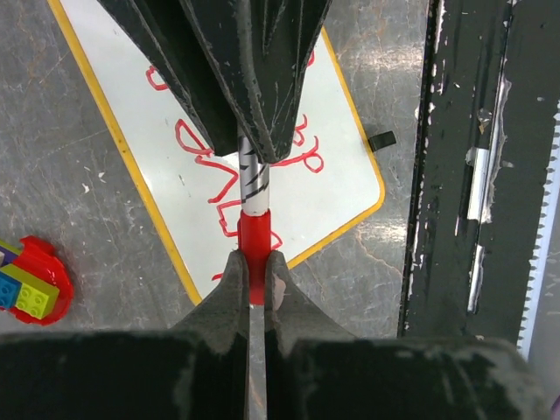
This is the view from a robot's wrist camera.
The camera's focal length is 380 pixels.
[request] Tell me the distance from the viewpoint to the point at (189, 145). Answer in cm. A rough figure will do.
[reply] Its depth is about 26 centimeters.
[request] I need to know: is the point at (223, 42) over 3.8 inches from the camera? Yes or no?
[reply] no
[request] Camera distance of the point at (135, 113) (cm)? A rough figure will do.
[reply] The camera is 24 centimeters from the point at (135, 113).
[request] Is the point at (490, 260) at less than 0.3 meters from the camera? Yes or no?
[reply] no
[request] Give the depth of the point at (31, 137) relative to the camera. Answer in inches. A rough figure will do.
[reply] 16 inches from the camera.
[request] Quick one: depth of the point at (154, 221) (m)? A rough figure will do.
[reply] It's about 0.24 meters away.
